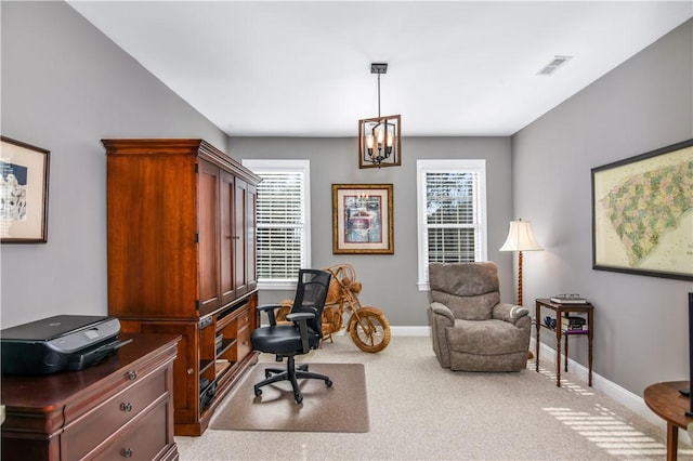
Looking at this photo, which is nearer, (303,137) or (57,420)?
(57,420)

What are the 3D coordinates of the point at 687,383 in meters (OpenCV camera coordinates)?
(2.00, 0.90, 2.16)

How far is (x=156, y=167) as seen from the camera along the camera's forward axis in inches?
98.3

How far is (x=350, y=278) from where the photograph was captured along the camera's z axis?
5004 mm

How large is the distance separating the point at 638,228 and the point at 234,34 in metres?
3.29

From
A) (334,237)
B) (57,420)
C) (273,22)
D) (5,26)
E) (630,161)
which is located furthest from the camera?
(334,237)

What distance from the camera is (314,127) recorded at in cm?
461

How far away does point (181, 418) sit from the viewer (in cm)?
253

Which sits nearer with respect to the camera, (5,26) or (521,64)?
(5,26)

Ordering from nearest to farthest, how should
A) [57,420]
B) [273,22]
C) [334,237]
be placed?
[57,420] < [273,22] < [334,237]

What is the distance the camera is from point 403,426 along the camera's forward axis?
2.62 metres

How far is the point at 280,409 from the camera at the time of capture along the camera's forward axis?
114 inches

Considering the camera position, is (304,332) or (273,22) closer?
(273,22)

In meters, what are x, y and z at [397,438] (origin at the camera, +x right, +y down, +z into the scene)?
(0.35, 1.40, 2.47)

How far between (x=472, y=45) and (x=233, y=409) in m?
3.32

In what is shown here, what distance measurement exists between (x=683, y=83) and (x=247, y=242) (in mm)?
3642

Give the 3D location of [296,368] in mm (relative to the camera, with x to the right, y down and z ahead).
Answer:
(-480, 1317, 3518)

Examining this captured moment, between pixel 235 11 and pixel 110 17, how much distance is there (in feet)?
2.63

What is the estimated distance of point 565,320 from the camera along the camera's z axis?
134 inches

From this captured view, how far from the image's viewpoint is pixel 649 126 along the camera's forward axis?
9.02ft

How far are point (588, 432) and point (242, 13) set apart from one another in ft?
11.8

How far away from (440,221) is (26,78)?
4.42 meters

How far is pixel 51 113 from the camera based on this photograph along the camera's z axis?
2.08m
